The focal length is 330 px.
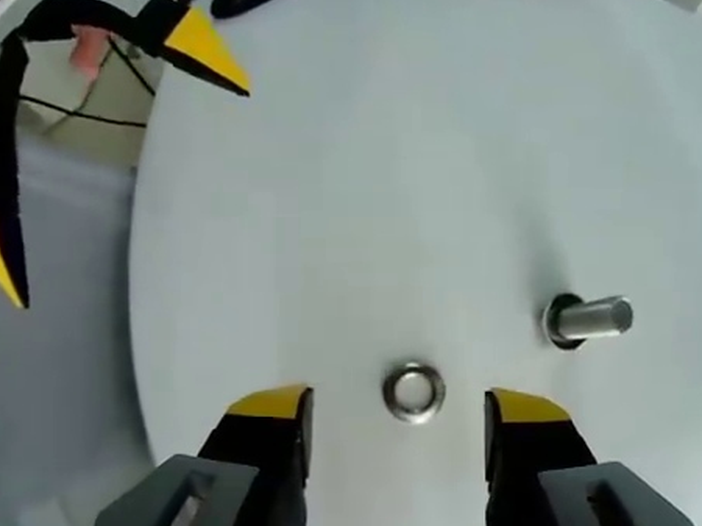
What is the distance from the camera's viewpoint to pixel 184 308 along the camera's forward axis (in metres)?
0.21

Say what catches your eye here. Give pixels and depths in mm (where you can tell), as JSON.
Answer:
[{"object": "upright steel bolt", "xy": [590, 320], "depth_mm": 130}, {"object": "small silver ring washer", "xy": [412, 394]}, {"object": "white table", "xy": [420, 102], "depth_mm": 224}]

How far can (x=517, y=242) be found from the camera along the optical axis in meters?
0.19

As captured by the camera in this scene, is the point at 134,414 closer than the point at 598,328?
No

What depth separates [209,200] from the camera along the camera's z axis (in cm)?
22.7

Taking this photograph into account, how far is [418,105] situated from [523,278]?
146 millimetres

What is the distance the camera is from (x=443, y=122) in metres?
0.22

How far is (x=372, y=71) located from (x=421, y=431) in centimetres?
26.5

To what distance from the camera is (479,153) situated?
8.25 inches

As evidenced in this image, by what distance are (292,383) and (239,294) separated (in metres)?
0.07

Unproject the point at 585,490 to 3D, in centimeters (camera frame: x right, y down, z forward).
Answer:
(4.5, 4.7, 4.1)

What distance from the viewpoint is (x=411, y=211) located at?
0.677 feet

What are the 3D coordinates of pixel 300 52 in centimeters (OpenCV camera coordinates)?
(-5.0, -18.8, 25.2)

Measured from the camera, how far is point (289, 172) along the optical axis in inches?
8.78

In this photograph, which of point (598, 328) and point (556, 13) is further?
point (556, 13)

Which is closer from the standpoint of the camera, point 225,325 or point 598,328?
point 598,328

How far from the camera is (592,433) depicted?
15.7 centimetres

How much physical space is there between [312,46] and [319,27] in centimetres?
3.0
